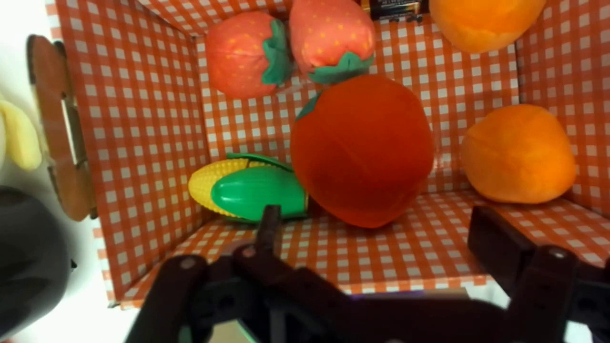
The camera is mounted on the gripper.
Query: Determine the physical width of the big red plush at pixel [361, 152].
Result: 0.068 metres
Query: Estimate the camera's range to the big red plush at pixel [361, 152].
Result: 0.172 metres
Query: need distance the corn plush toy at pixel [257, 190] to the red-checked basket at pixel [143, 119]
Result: 0.075 metres
